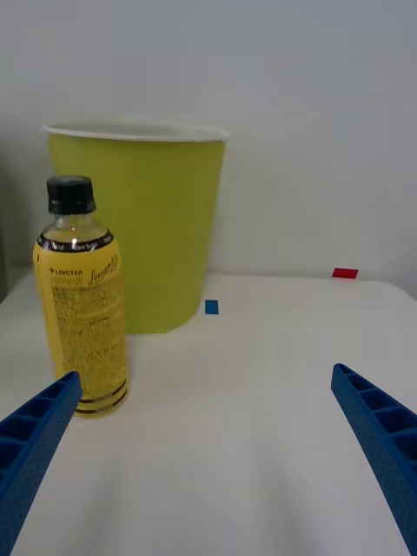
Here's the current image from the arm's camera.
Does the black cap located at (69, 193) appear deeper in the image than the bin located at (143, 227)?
no

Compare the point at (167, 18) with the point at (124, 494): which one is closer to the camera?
point at (124, 494)

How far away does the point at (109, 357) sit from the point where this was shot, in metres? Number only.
0.28

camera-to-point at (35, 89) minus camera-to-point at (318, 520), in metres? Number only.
0.19

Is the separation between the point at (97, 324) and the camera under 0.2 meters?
no

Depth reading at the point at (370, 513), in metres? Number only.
0.25

